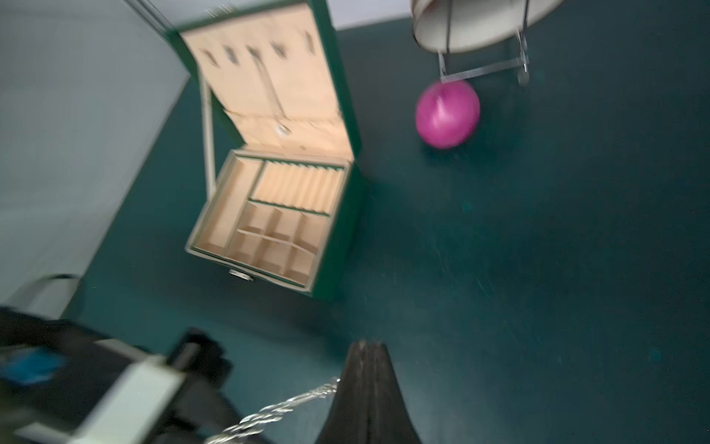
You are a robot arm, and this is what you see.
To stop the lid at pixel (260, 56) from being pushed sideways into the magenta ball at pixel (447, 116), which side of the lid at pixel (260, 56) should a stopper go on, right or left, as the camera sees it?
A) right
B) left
A
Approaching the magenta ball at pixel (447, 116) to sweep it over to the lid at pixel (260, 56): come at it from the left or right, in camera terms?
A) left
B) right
B
